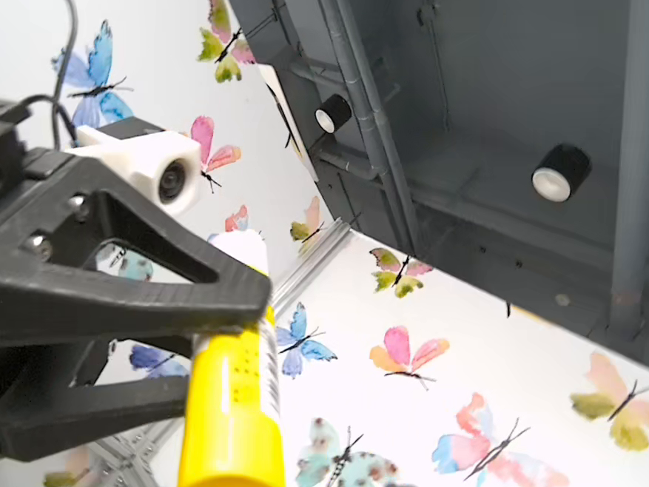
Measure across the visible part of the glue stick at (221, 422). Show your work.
Actual size ~ 2.1 cm
Opposite edges: (185, 424), (279, 421)
Size in pixels = sqrt((279 - 185)**2 + (424 - 421)**2) = 94 px
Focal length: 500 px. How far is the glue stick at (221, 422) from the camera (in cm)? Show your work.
Depth = focal length * actual size / size in pixels = 500 * 2.1 / 94 = 11.2 cm
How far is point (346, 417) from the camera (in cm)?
73.5
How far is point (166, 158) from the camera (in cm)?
20.6
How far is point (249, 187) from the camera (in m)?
0.847
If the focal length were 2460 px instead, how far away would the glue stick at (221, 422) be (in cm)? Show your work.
Depth = focal length * actual size / size in pixels = 2460 * 2.1 / 94 = 55.0 cm
